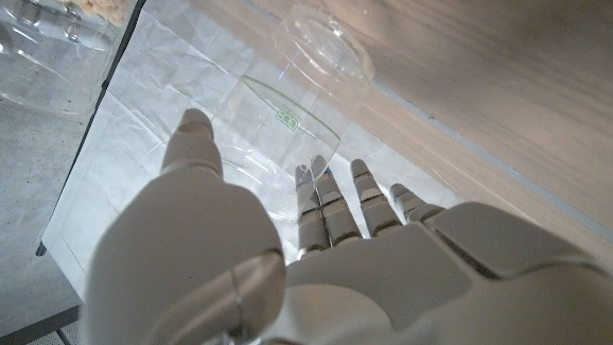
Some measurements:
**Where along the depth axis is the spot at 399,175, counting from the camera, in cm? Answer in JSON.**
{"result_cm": 47.7}

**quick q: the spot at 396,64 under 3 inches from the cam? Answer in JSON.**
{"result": false}

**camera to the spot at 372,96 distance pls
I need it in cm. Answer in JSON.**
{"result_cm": 27.6}

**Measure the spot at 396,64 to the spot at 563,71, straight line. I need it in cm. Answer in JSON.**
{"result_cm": 9.8}

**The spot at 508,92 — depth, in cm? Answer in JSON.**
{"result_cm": 12.3}

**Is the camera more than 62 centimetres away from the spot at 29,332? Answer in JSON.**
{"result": true}

